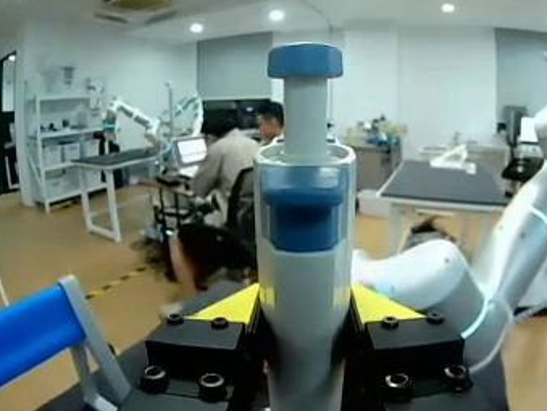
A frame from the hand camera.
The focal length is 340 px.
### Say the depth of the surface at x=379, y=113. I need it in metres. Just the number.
4.84

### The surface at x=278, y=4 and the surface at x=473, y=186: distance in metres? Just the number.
3.28

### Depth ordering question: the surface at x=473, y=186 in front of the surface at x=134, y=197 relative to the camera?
yes

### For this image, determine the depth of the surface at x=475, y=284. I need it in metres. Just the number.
0.35

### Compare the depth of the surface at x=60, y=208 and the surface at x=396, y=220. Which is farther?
surface at x=60, y=208

